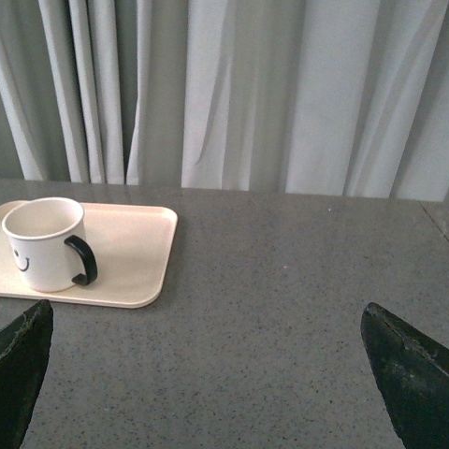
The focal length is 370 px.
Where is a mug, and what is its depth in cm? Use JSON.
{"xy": [44, 259], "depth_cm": 43.2}
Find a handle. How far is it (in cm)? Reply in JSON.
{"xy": [78, 243], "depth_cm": 42.8}
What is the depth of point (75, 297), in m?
0.453
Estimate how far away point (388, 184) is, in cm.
62.9
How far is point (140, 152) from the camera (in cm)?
68.0
